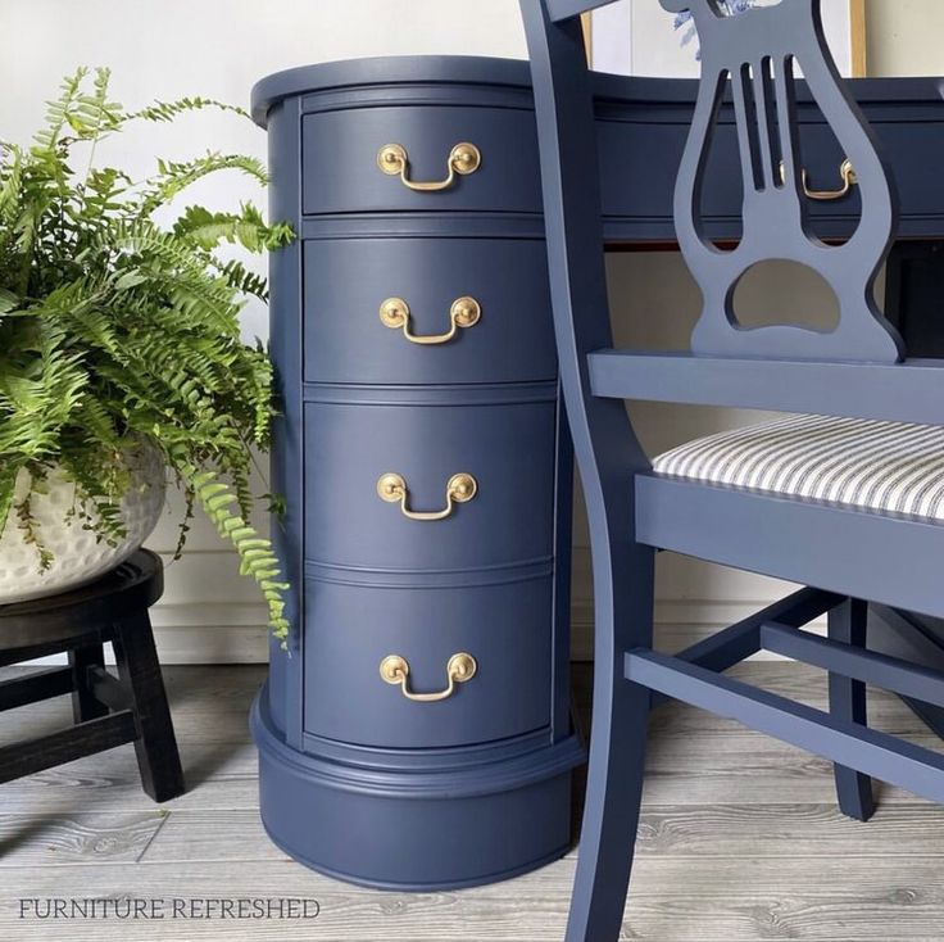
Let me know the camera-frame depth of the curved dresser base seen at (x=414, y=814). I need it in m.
1.545m or so.
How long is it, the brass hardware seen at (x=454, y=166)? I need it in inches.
It measures roughly 3.9in.
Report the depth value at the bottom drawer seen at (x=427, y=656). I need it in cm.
153.7cm or so.
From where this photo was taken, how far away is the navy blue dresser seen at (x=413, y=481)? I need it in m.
Approximately 1.510m.
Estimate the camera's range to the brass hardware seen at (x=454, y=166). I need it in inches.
It's 57.7in away.
